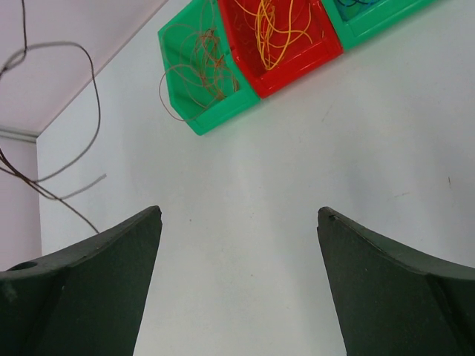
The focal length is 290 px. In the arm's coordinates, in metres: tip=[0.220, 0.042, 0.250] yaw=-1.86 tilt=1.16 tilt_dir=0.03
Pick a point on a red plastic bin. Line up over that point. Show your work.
Red plastic bin: at (304, 55)
Going straight down, the gripper lands at: (359, 222)
Offset right in the image: about -0.037 m
Offset up in the image: about 0.202 m
Image right, in the arm's axes = (cos(yaw), sin(yaw)) = (cos(-1.86), sin(-1.86)) = (-0.285, -0.958)
Image up, in the arm's axes = (-sin(yaw), cos(yaw)) = (0.958, -0.285)
Move = offset right * image right + offset up * image up = -0.037 * (-0.285, -0.958) + 0.202 * (0.958, -0.285) = (0.204, -0.022) m
New position = tip + move = (0.220, 0.042) + (0.204, -0.022) = (0.424, 0.020) m
Length of the move = sqrt(0.204^2 + (-0.022)^2) = 0.205 m
Lined up to begin with (within 0.02 m)? 0.205 >= 0.02, so no
